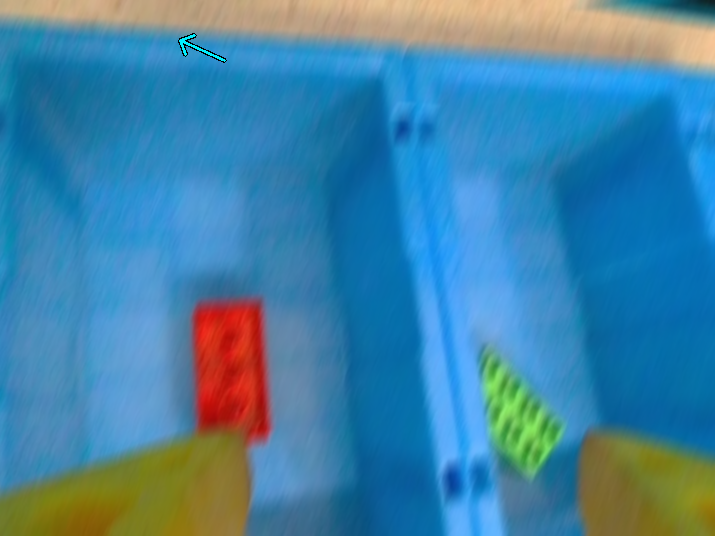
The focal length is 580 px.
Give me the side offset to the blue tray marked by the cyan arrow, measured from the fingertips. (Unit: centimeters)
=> 9cm to the left
